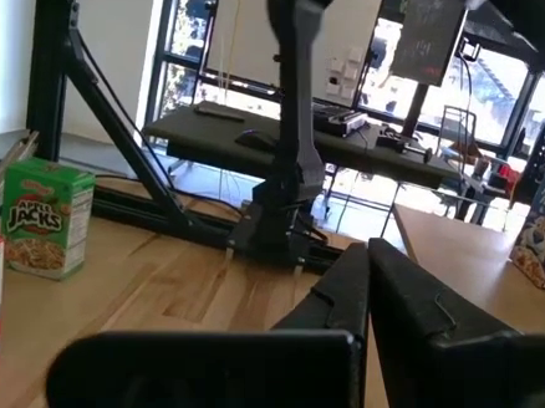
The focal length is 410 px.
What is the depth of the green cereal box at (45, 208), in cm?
46.1
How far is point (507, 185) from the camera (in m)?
2.397
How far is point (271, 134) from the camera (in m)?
1.172
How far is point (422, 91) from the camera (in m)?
1.340
